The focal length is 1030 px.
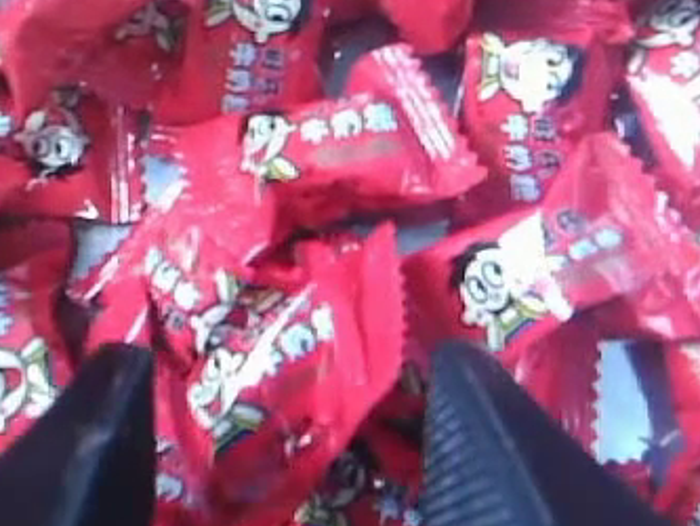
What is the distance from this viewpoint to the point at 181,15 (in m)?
0.155

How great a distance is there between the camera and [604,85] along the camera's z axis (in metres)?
0.155

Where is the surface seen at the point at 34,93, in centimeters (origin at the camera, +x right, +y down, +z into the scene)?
(-4.8, -2.6, 15.4)

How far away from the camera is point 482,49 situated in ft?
0.514

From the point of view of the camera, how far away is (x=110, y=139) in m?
0.166

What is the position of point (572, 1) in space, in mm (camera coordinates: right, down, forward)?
(33, -39, 152)

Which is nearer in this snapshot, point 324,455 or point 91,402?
point 91,402

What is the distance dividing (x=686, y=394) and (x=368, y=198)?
52mm

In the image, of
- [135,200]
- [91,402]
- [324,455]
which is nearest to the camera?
[91,402]

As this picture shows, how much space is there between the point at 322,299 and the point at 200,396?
0.022m

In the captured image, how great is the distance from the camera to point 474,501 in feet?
0.318

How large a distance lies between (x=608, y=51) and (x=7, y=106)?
93 millimetres

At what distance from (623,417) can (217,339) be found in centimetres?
6.2

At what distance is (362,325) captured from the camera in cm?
14.6

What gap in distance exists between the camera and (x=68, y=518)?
0.265 ft

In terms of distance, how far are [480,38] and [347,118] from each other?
25mm

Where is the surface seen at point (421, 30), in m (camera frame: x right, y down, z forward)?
(0.011, -0.036, 0.158)

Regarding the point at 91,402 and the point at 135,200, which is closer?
the point at 91,402

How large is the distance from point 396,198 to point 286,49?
0.092 feet

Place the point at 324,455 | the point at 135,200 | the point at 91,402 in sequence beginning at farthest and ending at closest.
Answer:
the point at 135,200
the point at 324,455
the point at 91,402

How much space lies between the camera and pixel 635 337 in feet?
0.494

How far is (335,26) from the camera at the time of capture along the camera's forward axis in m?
0.163
